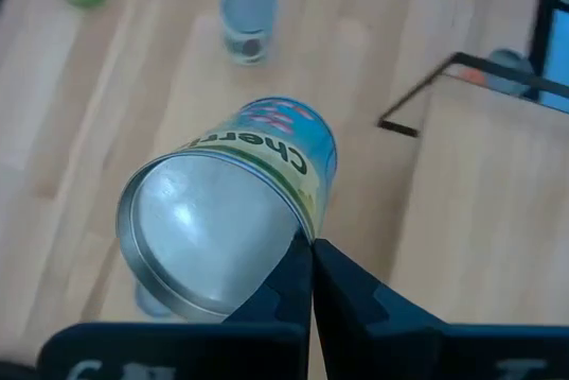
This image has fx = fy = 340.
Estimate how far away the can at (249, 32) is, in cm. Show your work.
Physical size: about 5.6 cm
Endpoints: (224, 32), (271, 32)
Size in pixels = 271 - 224 = 47 px
Depth = focal length * physical size / size in pixels = 340 * 5.6 / 47 = 40.5 cm
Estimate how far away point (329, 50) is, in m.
0.475
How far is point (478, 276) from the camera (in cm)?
30.2
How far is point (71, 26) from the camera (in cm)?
44.6
